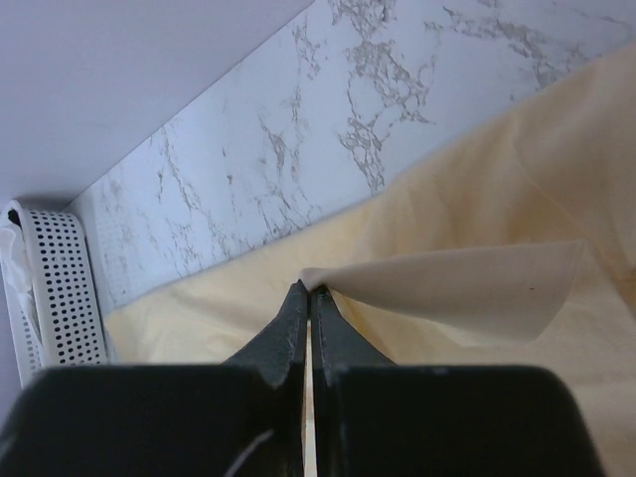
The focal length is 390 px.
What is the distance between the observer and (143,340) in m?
0.513

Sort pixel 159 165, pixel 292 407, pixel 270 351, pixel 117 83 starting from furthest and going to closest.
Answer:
pixel 159 165
pixel 117 83
pixel 270 351
pixel 292 407

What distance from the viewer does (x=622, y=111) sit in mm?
153

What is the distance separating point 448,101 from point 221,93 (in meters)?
0.215

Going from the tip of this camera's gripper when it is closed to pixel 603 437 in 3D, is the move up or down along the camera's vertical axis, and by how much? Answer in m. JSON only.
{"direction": "down", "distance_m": 0.068}

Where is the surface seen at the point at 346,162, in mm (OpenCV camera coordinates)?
(20, -51, 259)

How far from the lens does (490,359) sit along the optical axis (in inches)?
8.00

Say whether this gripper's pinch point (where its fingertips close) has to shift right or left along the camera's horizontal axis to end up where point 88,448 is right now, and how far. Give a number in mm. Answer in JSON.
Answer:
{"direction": "left", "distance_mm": 16}

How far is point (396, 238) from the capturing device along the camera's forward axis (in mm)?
229

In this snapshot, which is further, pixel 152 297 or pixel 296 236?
pixel 152 297

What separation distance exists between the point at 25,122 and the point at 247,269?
247 mm

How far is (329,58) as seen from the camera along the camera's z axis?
0.260 meters

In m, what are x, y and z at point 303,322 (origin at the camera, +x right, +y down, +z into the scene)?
(-0.003, 0.022, 0.105)

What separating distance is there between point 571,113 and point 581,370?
0.376 feet

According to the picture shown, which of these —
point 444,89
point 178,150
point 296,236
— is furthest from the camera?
point 178,150

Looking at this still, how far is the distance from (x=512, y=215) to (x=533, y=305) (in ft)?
0.144

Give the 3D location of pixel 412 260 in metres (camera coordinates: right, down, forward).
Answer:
(0.038, 0.008, 0.153)

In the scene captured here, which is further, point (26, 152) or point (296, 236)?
point (26, 152)

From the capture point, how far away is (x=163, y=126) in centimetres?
42.2

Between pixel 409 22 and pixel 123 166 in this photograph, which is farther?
pixel 123 166

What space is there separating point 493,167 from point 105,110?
0.345 m

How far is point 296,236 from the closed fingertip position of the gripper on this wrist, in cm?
15.1

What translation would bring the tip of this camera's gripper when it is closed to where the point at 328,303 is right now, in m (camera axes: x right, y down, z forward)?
(0.006, -0.001, -0.029)

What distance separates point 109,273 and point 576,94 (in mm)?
599

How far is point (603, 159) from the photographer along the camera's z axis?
15.9cm

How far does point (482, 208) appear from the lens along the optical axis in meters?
0.194

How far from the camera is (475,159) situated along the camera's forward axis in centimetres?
19.5
